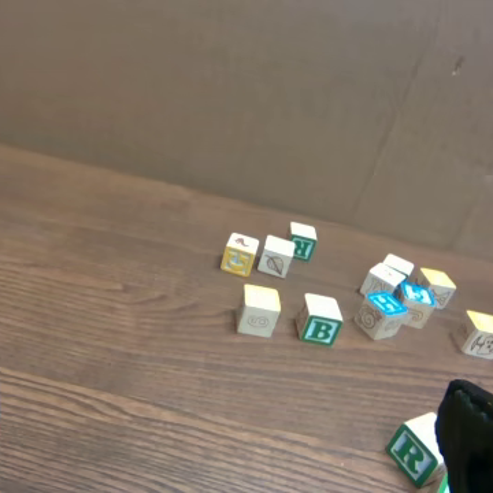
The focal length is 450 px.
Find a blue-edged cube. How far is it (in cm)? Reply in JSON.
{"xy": [382, 312], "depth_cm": 40.5}
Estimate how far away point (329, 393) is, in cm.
34.5
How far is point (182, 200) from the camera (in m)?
0.594
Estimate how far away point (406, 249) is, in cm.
61.1
